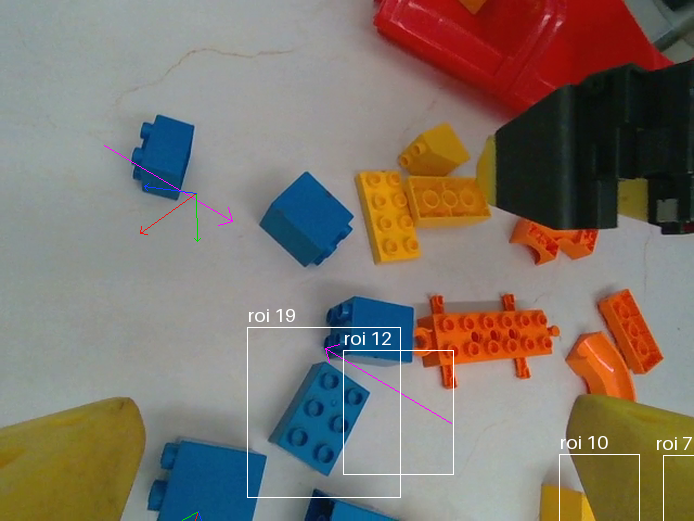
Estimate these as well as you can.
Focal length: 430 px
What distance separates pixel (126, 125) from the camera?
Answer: 9.5 inches.
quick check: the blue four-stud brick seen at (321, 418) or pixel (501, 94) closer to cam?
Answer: The blue four-stud brick seen at (321, 418).
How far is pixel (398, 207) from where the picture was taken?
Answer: 11.4 inches.
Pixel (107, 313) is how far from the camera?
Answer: 8.3 inches.
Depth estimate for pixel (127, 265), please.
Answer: 8.7 inches.
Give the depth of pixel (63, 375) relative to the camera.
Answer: 7.7 inches.
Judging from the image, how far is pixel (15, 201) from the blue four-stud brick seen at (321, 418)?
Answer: 7.4 inches.
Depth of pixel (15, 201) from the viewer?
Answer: 8.2 inches.
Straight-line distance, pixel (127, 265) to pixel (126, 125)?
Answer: 3.3 inches.
